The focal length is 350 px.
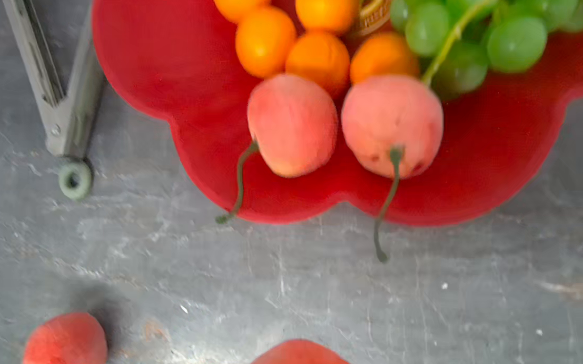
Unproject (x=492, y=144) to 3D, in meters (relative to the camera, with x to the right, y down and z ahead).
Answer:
(0.082, -0.014, 0.144)

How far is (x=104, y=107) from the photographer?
0.237 m

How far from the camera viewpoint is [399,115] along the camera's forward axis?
0.133 m

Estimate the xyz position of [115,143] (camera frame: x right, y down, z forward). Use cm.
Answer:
(-11.4, -2.2, 23.4)

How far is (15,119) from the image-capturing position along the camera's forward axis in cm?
25.5

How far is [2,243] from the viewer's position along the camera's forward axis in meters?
0.252

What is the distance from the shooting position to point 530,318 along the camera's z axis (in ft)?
0.556

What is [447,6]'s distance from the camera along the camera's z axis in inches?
5.44

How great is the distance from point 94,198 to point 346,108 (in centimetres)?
18.1

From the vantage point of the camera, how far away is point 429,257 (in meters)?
0.183

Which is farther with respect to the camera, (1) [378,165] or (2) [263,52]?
(2) [263,52]

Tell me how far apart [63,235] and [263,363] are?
209 millimetres

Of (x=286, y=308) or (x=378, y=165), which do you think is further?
(x=286, y=308)

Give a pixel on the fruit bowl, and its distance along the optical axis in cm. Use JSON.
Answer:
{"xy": [151, 51], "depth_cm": 18.7}

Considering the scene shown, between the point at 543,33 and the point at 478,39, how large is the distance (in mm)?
23

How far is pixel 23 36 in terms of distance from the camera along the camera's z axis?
0.764 ft

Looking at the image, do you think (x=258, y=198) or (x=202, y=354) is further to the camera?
(x=202, y=354)

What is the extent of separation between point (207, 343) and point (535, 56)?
20.8 cm
